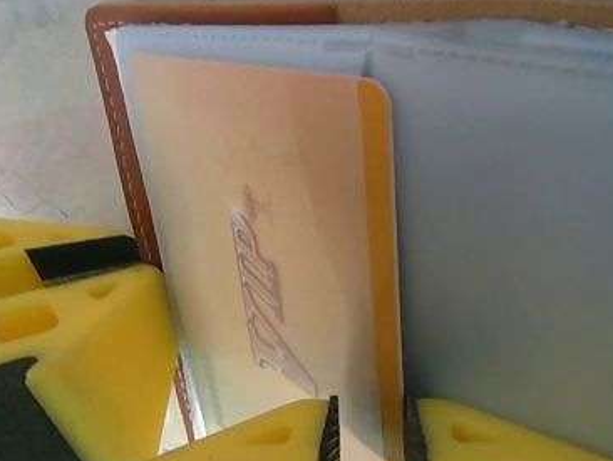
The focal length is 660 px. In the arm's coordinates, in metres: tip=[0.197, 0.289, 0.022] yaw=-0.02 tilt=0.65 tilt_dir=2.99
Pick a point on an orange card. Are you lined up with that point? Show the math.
Orange card: at (258, 217)
Going straight down, the gripper lands at: (378, 425)
Offset right in the image ≈ -0.023 m
Offset up in the image ≈ 0.027 m
Image right, in the arm's axes = (cos(yaw), sin(yaw)) = (cos(-0.02), sin(-0.02)) = (1.000, -0.020)
Image up, in the arm's axes = (-sin(yaw), cos(yaw)) = (0.020, 1.000)
Move = offset right * image right + offset up * image up = -0.023 * (1.000, -0.020) + 0.027 * (0.020, 1.000) = (-0.022, 0.027) m
Target = tip + move = (0.197, 0.289) + (-0.022, 0.027) = (0.175, 0.316) m
Distance to move = sqrt((-0.022)^2 + 0.027^2) = 0.035 m
Lined up (within 0.02 m)? 0.035 >= 0.02, so no
